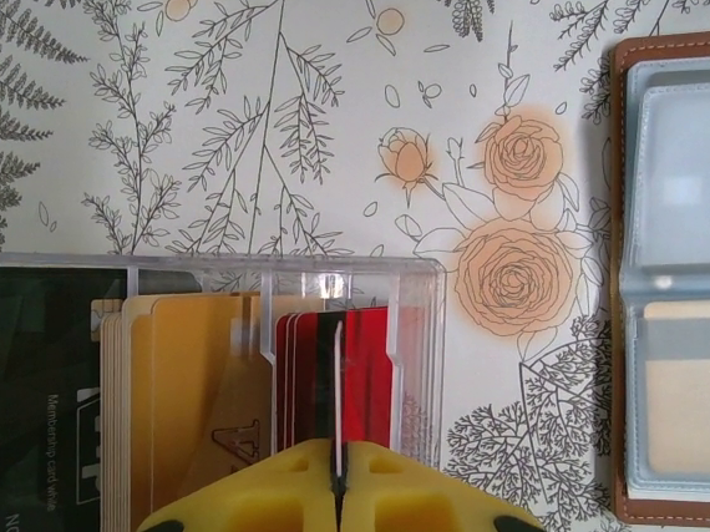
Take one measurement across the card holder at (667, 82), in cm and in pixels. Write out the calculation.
True size ≈ 15.7 cm
Edges: (667, 36), (667, 523)
Size in the image = 523 − 36 = 487 px
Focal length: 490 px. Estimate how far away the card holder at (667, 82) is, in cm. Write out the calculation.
Depth = focal length × true size ÷ size in the image = 490 × 15.7 ÷ 487 = 15.8 cm
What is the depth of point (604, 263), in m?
0.16
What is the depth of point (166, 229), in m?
0.18
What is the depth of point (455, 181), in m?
0.17
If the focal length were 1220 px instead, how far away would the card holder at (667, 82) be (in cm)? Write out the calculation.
Depth = focal length × true size ÷ size in the image = 1220 × 15.7 ÷ 487 = 39.3 cm
